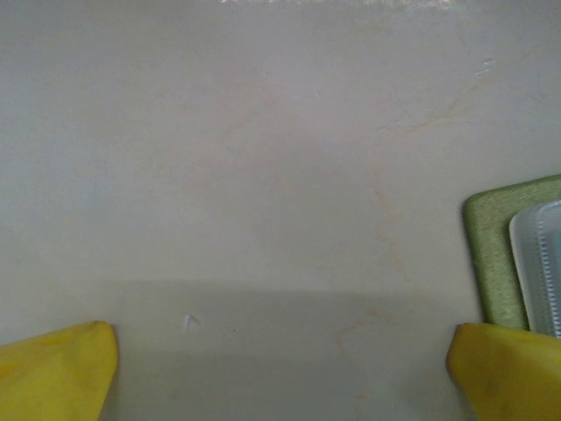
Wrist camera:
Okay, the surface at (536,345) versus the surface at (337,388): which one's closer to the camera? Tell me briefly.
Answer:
The surface at (536,345) is closest.
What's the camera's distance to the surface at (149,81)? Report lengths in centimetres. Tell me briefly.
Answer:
8.9 cm from the camera.
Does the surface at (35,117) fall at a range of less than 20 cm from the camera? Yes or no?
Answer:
yes
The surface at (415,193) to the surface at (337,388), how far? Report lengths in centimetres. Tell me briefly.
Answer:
5.6 cm or so.
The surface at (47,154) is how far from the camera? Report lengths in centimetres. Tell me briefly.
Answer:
9.2 cm.
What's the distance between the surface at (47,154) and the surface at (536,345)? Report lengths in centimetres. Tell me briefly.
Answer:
12.6 cm or so.
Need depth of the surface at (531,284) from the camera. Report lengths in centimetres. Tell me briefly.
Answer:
Somewhere near 8.8 cm.
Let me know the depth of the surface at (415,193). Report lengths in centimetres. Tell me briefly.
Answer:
Roughly 8.8 cm.
